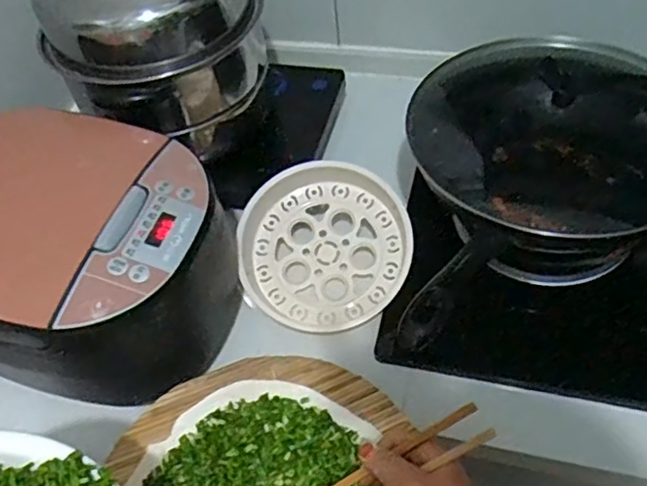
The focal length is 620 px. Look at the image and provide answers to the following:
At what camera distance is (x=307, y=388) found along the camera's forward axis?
0.58 metres

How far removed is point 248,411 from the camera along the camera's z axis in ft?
1.88

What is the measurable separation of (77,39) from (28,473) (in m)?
0.52

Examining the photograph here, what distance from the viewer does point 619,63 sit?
2.474 ft

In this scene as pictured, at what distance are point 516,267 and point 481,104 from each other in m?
0.22

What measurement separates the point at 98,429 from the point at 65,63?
0.44m

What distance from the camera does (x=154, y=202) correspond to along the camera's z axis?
1.958ft

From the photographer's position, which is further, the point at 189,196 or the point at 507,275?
the point at 507,275

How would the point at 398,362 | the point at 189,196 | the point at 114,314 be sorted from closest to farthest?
the point at 114,314 → the point at 189,196 → the point at 398,362

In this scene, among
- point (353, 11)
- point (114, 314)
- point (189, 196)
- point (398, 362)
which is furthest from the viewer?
point (353, 11)

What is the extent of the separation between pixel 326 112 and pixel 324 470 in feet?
1.98

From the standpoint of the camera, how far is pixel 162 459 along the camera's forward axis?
0.55 meters

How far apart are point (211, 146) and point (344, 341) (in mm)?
341

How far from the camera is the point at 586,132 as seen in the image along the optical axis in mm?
726

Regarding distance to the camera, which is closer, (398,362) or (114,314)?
(114,314)

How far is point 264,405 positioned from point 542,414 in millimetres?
292

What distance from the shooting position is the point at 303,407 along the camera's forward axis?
22.51 inches

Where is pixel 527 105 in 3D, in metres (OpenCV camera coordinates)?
(0.254, -0.171, 0.765)

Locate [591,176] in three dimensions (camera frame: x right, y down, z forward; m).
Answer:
(0.323, -0.080, 0.742)

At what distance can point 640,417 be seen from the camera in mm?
641

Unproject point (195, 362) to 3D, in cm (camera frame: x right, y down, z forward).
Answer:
(-14.2, 13.3, 68.4)

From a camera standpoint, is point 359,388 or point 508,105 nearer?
point 359,388

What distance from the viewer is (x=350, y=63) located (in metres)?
1.06
